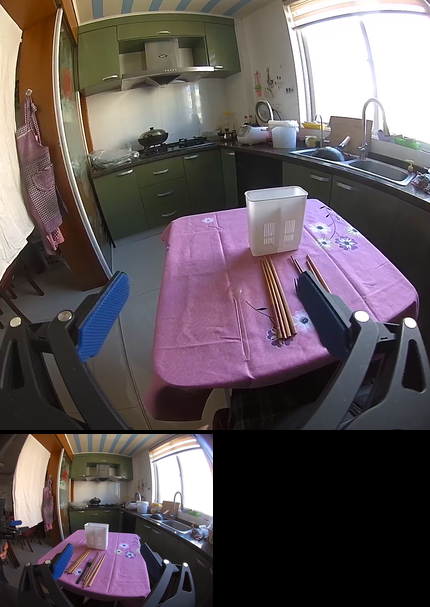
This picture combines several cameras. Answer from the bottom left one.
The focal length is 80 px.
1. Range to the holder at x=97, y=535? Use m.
0.48
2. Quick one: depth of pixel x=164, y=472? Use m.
1.10
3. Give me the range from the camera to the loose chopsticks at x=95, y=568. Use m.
0.35
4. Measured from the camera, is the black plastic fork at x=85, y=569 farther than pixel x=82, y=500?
No.
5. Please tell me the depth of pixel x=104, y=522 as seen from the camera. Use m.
2.11
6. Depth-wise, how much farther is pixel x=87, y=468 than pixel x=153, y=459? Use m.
0.88
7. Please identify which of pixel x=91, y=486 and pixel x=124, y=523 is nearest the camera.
pixel x=124, y=523
